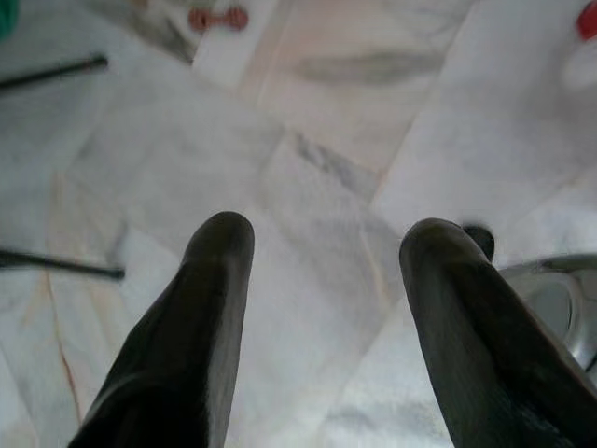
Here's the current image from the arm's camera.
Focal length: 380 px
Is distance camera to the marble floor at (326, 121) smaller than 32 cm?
no

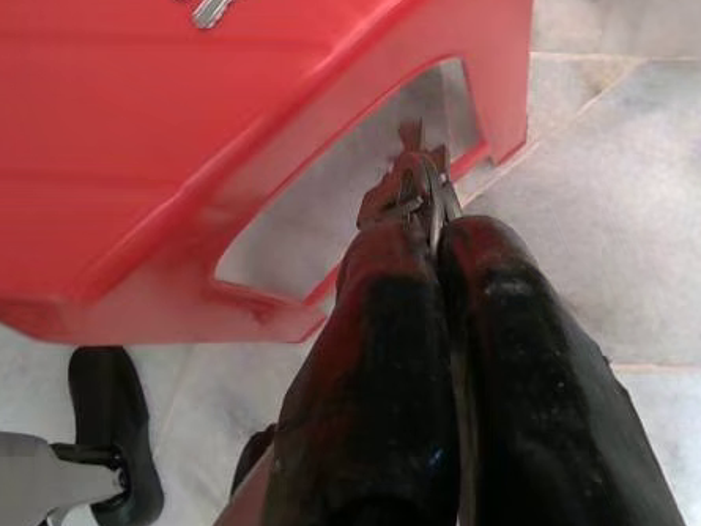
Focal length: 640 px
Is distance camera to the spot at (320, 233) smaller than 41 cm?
no

